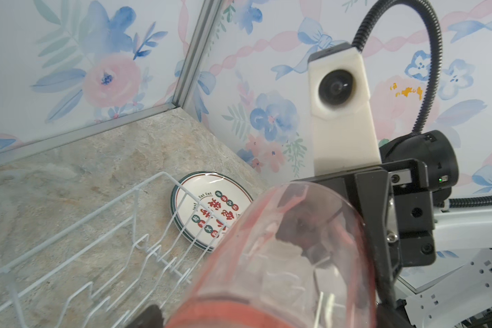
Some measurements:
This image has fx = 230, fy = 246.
In the wrist-mounted camera's frame, is an up or a down shift needed to point at the dish rack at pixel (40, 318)? Answer: Down.
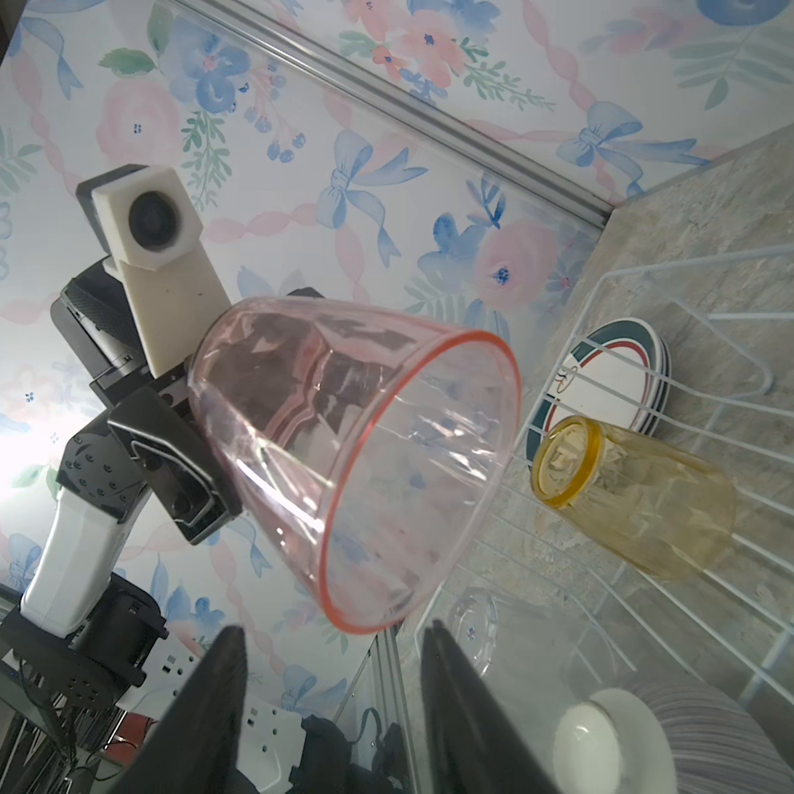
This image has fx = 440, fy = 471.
In the wrist-mounted camera's frame, is an up or a down shift needed to point at the pink tumbler? Answer: Up.
